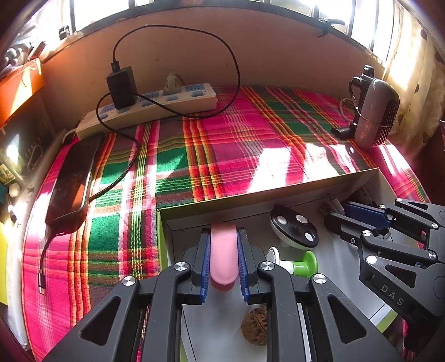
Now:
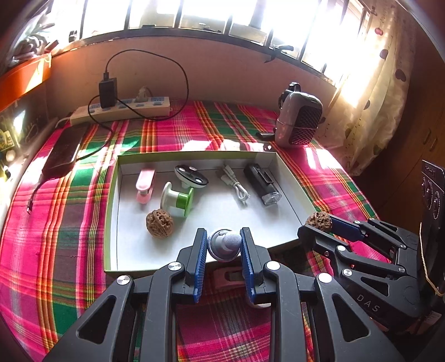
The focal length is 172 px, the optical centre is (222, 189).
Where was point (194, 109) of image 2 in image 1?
[246, 97]
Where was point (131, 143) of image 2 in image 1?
[173, 162]
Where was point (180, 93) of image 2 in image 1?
[222, 78]
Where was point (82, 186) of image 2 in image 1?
[107, 253]
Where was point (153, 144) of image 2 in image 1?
[208, 160]
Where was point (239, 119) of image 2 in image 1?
[304, 109]
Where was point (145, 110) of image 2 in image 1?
[181, 104]
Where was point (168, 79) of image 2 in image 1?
[203, 61]
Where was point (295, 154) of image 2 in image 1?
[374, 156]
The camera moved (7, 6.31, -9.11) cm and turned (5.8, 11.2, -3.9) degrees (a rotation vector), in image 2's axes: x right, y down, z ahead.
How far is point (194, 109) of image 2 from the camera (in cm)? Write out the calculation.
In image 1: (246, 97)
Lens distortion: too large to triangulate
Estimated depth ~ 41.2 cm
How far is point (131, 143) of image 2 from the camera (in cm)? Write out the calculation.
In image 1: (173, 162)
Lens distortion: too large to triangulate
Estimated depth ~ 26.2 cm
